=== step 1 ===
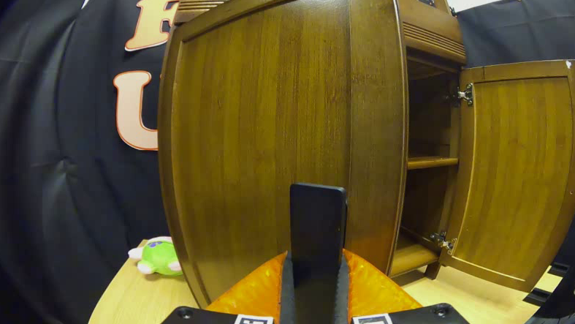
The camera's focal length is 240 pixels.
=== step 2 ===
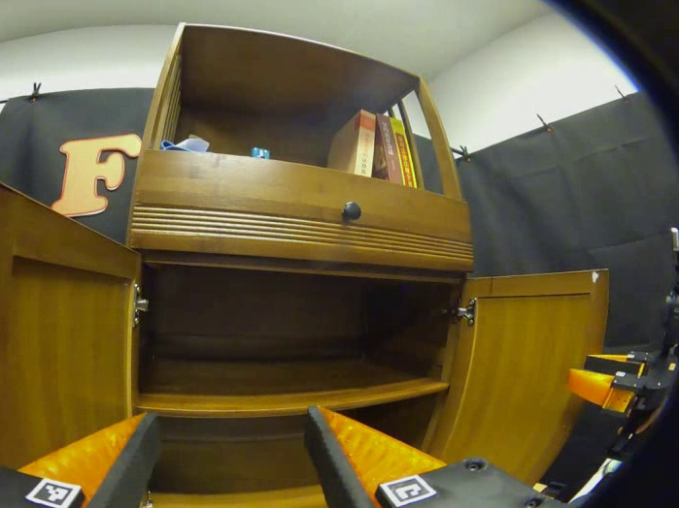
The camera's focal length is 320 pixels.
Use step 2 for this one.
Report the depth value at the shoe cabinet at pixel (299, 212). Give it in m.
0.391 metres
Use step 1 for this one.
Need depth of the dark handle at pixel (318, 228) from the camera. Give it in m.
0.108 metres
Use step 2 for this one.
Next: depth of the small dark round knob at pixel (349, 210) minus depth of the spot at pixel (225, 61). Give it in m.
-0.167 metres
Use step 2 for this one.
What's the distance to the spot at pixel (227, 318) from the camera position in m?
0.674 metres
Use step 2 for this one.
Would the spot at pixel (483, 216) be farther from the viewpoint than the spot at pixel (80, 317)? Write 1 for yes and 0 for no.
1
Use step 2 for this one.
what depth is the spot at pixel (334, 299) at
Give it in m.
0.813 metres
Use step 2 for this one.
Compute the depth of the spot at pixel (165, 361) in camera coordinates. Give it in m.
0.560 metres
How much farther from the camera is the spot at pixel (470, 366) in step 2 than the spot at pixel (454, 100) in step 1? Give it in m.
0.107 metres
